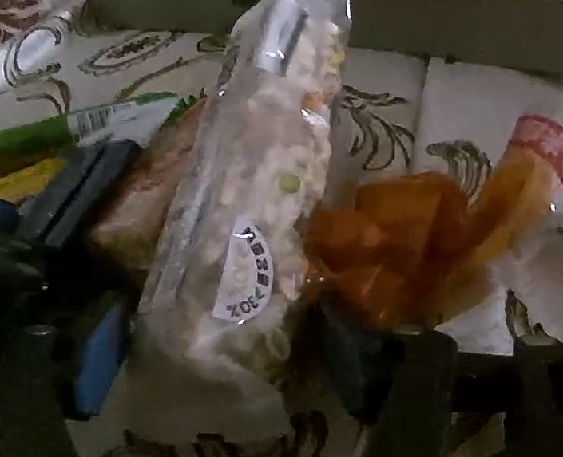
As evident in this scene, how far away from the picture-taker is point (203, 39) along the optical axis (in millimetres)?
340

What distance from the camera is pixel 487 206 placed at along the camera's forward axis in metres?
0.16

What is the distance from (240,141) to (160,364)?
5.8 centimetres

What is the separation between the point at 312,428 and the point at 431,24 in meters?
0.19

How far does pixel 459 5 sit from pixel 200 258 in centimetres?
17.6

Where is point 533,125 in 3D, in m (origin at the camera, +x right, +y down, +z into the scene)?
(0.073, -0.028, 0.159)

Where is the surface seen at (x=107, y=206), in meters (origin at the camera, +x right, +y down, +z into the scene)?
(-0.060, -0.007, 0.200)

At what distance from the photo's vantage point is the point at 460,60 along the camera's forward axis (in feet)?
0.86

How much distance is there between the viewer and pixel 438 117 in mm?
237

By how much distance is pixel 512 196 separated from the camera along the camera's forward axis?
0.15 metres

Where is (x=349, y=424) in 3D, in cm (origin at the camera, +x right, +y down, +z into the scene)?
(1.9, 5.2, 15.3)

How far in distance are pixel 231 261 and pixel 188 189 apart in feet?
0.08

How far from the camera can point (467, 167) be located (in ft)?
0.69

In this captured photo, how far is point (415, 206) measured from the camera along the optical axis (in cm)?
17.1

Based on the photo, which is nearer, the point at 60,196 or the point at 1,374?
the point at 1,374

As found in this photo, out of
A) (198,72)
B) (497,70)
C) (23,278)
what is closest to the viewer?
(23,278)

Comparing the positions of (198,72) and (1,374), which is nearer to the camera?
(1,374)

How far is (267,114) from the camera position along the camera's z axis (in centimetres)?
15.1

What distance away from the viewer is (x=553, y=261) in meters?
0.16

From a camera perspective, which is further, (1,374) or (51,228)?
(51,228)

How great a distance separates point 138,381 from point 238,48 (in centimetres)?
9.5

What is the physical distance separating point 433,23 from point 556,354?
0.673 ft

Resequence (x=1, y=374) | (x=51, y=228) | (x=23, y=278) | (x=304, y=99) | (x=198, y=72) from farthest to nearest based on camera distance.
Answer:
(x=198, y=72)
(x=51, y=228)
(x=304, y=99)
(x=23, y=278)
(x=1, y=374)
